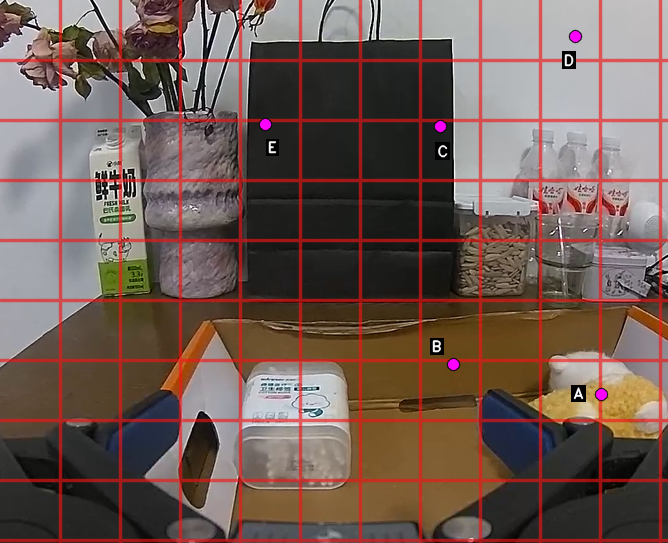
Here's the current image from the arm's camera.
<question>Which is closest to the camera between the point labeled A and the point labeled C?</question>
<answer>The point labeled A.</answer>
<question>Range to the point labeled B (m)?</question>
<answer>0.327 m.</answer>
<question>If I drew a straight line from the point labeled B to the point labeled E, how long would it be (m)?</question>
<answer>0.369 m.</answer>
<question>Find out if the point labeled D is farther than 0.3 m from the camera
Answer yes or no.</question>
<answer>Yes.</answer>
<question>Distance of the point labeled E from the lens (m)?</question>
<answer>0.547 m.</answer>
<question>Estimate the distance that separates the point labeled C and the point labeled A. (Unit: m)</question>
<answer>0.389 m.</answer>
